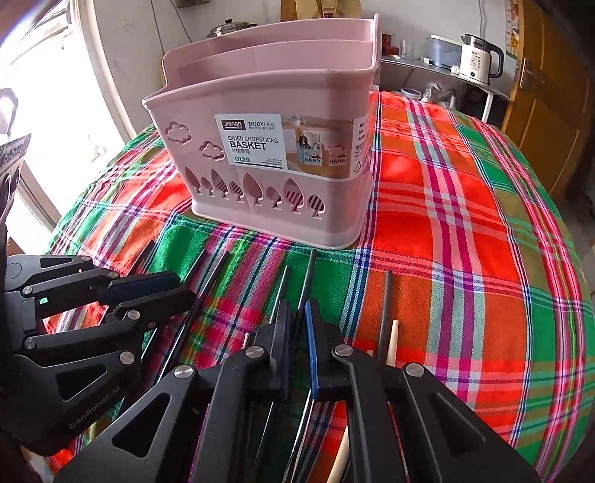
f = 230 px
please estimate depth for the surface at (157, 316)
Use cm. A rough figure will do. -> 11 centimeters
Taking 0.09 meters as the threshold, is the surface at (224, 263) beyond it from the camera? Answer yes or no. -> Yes
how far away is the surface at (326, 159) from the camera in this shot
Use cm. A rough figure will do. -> 10 centimeters
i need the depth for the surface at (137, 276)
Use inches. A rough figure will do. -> 5 inches
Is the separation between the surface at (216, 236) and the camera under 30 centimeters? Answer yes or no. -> Yes
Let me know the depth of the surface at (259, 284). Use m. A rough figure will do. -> 0.14 meters
